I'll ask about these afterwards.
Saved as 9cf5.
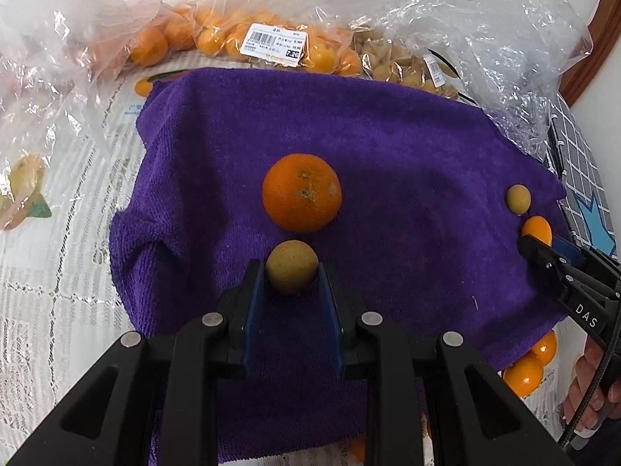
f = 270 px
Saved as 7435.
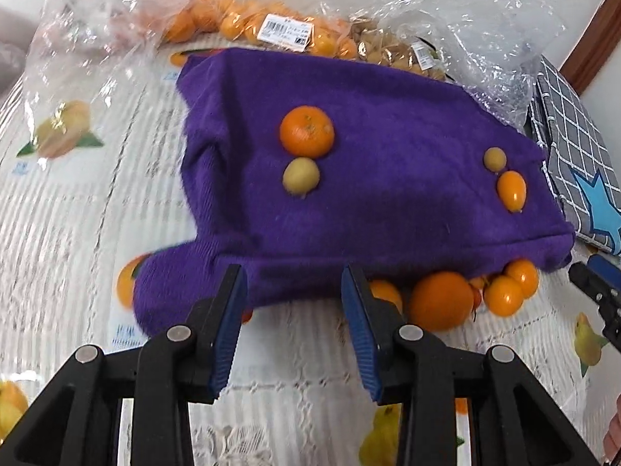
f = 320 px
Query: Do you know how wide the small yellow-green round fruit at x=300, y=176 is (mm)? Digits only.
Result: 27
